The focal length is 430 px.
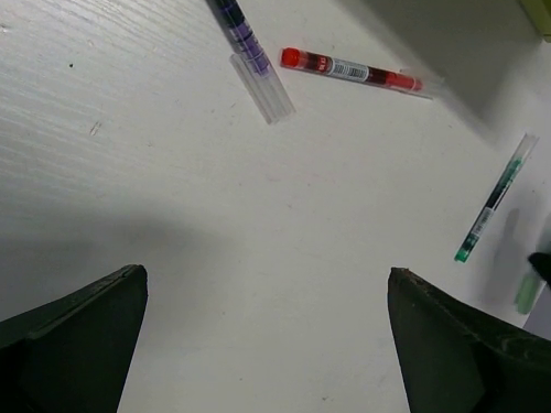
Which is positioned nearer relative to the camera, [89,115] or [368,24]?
[89,115]

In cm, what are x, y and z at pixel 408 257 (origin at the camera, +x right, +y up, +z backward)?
(11.6, -4.4, -37.3)

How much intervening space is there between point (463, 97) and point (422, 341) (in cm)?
28.2

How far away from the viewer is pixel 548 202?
51.2 cm

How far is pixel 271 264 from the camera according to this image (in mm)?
282

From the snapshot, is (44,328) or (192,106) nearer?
(44,328)

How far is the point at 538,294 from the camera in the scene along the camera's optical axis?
60.6cm

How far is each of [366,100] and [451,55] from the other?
0.087m

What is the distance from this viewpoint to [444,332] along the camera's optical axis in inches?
3.75

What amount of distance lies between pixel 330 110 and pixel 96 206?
0.145m

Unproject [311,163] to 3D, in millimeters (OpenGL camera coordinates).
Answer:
(22, 27, -271)

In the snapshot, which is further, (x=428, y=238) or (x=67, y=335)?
(x=428, y=238)

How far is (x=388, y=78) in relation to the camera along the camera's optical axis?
274mm

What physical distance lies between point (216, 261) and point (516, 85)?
30.8 centimetres

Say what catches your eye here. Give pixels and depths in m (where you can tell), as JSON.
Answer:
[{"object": "purple band", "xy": [247, 43]}, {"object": "red-and-white pen", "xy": [354, 69], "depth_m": 0.254}]

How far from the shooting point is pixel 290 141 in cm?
25.6

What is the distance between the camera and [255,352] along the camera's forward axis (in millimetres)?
301

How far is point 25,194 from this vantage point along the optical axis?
0.604 feet
